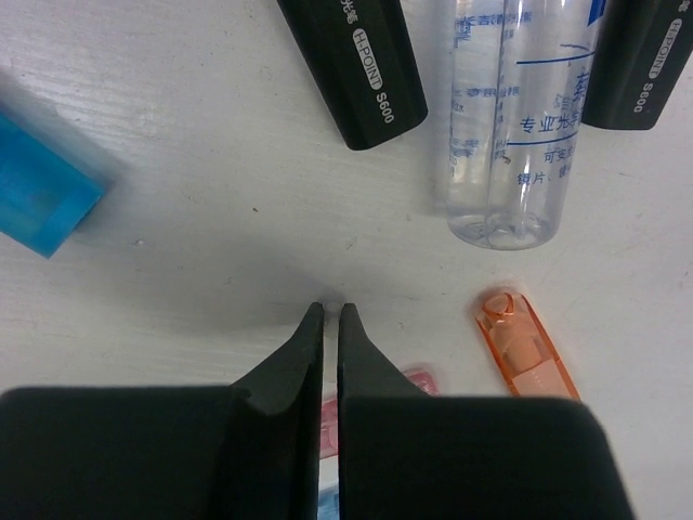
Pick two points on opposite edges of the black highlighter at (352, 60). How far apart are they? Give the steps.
True size ≈ 2.5 cm
Edges: (314, 79), (408, 34)
Apparent size = √((408 - 314)² + (79 - 34)²) = 104 px
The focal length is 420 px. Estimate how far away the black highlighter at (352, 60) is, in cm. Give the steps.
Depth = focal length · true size / apparent size = 420 · 2.5 / 104 = 10.1 cm
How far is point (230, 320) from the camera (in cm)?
14.7
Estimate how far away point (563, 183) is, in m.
0.108
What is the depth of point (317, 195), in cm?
12.8
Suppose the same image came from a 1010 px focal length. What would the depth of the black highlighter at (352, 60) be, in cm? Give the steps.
Depth = focal length · true size / apparent size = 1010 · 2.5 / 104 = 24.3 cm
